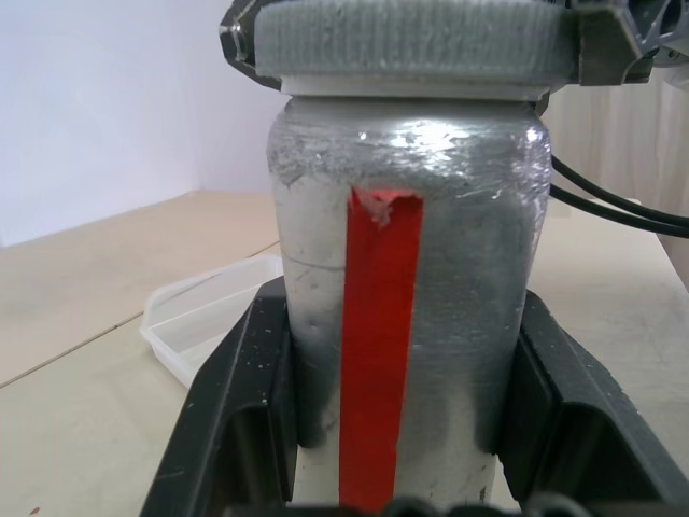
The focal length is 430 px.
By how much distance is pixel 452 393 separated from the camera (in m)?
0.07

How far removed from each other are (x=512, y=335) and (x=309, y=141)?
0.04m

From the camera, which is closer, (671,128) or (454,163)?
(454,163)

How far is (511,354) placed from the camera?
0.225ft

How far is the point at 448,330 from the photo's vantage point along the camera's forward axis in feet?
0.20

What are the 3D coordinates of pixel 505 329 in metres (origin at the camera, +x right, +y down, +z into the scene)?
(0.024, 0.011, 0.064)

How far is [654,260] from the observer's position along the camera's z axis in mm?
374

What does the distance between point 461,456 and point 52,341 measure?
1.132 ft

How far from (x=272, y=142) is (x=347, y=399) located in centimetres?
4.0

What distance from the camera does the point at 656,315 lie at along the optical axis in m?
0.29

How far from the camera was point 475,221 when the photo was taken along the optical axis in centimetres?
5.7

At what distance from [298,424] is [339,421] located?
0.049ft

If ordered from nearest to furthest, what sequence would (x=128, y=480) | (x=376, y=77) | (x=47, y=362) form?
(x=376, y=77)
(x=128, y=480)
(x=47, y=362)

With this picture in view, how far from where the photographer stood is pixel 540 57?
0.06m

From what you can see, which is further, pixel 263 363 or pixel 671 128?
pixel 671 128

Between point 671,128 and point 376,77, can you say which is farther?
point 671,128

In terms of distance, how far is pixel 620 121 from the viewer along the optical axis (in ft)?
2.72

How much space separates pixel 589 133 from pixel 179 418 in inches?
38.81

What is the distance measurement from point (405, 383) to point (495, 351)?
1.5 centimetres

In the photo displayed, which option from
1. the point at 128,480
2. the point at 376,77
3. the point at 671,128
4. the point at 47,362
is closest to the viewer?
the point at 376,77

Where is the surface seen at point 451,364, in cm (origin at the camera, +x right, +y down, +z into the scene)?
(1.6, 1.6, 6.3)

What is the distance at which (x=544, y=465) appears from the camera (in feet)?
0.20

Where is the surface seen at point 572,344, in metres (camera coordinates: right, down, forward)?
(0.036, 0.014, 0.068)
